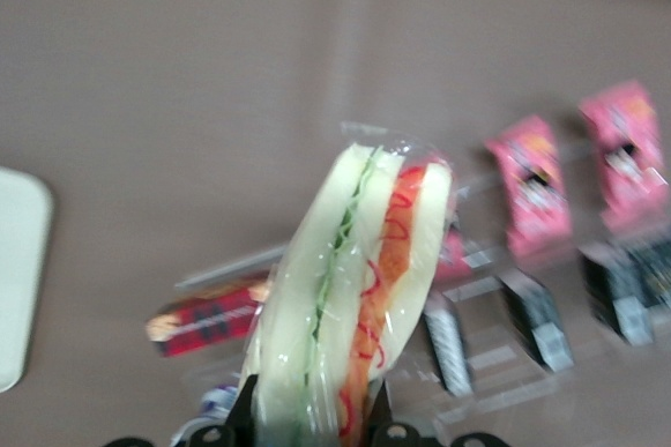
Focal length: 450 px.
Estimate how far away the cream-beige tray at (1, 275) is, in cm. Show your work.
Actual size ≈ 25.8 cm
Opposite edges: (13, 170), (13, 386)
Apparent size = 386 - 170 = 216 px
Distance = focal length * actual size / apparent size = 450 * 25.8 / 216 = 53.8 cm
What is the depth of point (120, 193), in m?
0.50
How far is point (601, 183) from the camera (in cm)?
49.2
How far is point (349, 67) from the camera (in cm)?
48.1
